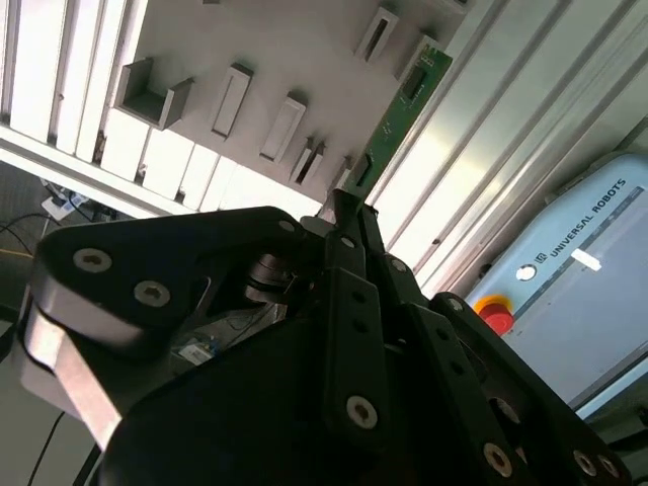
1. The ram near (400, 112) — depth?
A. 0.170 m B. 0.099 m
A.
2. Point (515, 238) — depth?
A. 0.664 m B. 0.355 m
B.
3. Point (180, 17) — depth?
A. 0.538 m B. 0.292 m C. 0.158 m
B.
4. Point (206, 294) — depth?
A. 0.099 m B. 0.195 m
A.
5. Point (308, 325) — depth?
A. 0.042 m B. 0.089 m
B.
